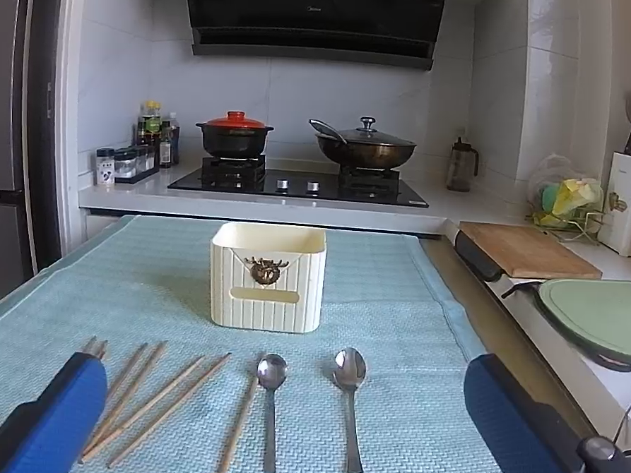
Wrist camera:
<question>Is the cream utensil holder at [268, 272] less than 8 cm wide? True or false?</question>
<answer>False</answer>
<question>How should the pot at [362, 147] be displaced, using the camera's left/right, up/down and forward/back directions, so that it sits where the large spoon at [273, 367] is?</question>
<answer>Left 24.3 cm, down 39.5 cm and back 73.9 cm</answer>
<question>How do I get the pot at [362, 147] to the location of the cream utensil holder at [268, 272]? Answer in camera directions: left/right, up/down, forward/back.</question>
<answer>Left 25.0 cm, down 29.0 cm and back 64.4 cm</answer>
